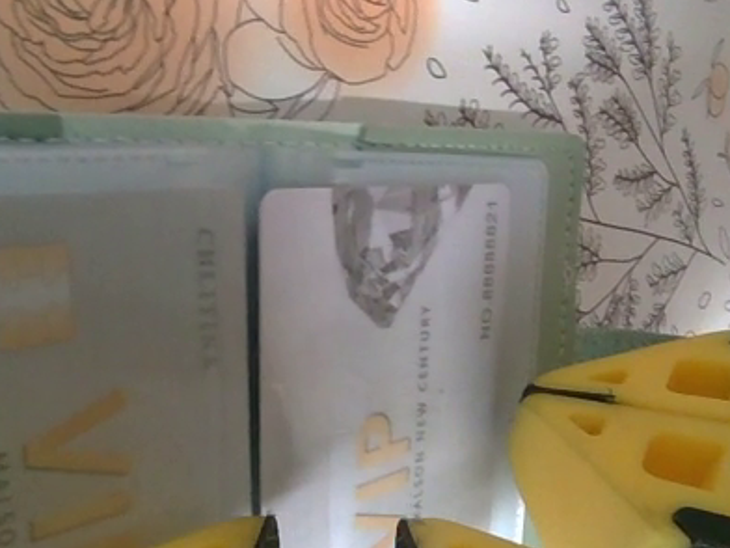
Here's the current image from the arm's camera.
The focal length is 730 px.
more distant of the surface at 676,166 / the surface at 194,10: The surface at 676,166.
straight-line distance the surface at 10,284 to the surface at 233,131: 3.5 cm.
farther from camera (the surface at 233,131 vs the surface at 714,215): The surface at 714,215.
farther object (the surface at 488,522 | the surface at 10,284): The surface at 488,522.
